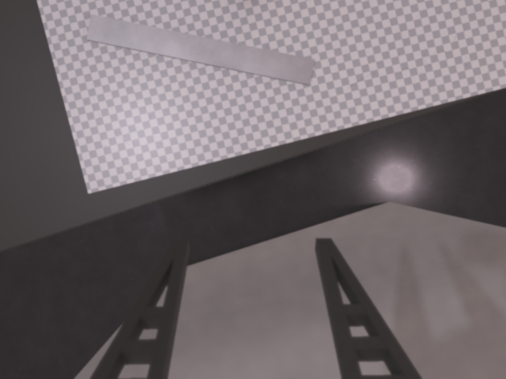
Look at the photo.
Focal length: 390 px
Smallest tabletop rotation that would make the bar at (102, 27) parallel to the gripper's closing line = 13°
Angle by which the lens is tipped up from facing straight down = 3°
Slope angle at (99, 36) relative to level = 0°
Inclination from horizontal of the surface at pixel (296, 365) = 90°
